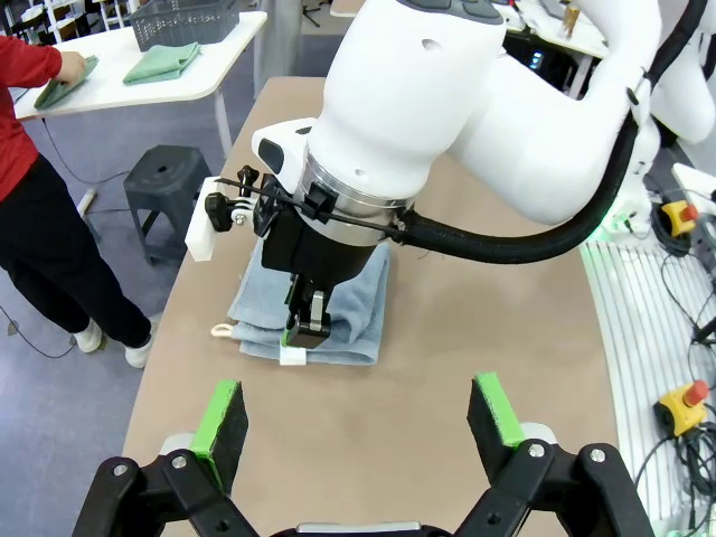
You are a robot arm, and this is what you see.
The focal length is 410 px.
The scene depth at the dark stool at (168, 185) is 1.27 metres.
Of the surface at (272, 46) and the surface at (391, 457), the one nearer the lens is the surface at (391, 457).
Weighing the surface at (289, 58) against the surface at (112, 257) for camera distance, the nearer is the surface at (112, 257).
The surface at (687, 203) lies at roughly 0.77 metres from the camera.
In the depth comparison of the surface at (247, 335) and the surface at (209, 461), the closer one is the surface at (209, 461).
